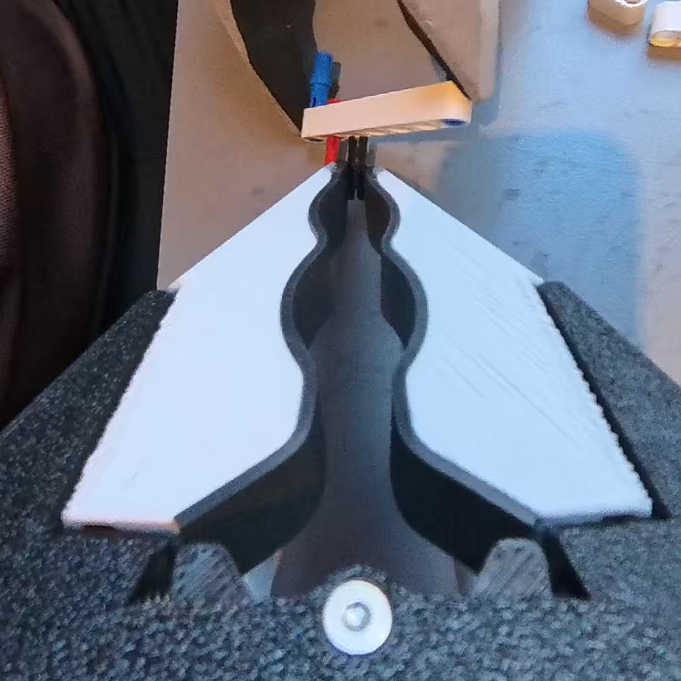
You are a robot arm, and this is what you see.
Relative to the camera, point 679,214 sits at a depth of 13.2 centimetres.
Relative to the camera, point 147,50 sits at a depth of 30.2 centimetres.
Relative to the camera, point 597,450 sits at a depth of 7.3 centimetres.
Relative to the camera, point 680,490 sits at a depth of 6.9 centimetres.
